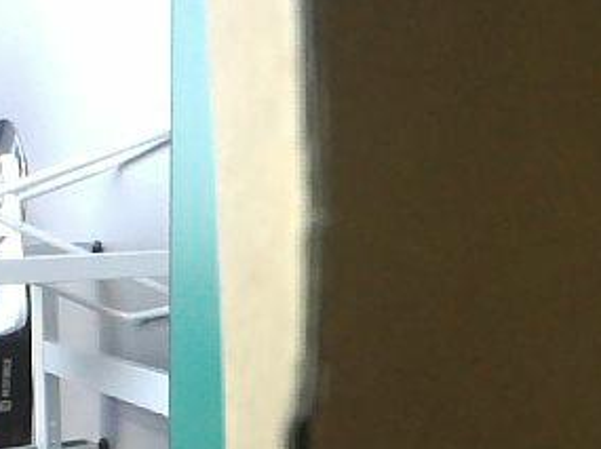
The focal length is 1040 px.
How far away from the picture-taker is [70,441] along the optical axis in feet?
9.963

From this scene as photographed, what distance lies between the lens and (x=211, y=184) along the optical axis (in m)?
0.541

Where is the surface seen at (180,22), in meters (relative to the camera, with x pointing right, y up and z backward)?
(-0.065, 0.109, -0.568)

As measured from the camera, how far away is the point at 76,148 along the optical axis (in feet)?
9.802

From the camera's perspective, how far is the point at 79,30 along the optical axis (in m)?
2.945

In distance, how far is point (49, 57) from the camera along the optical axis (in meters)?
3.147

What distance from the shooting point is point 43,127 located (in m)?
3.217

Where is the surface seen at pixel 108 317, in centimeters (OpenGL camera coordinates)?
(-51.2, -24.8, -274.8)

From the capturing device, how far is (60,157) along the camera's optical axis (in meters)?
3.100

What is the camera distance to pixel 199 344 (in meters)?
0.551

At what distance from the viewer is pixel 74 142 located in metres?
3.003

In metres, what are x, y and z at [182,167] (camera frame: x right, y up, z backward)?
(-0.065, 0.031, -0.568)
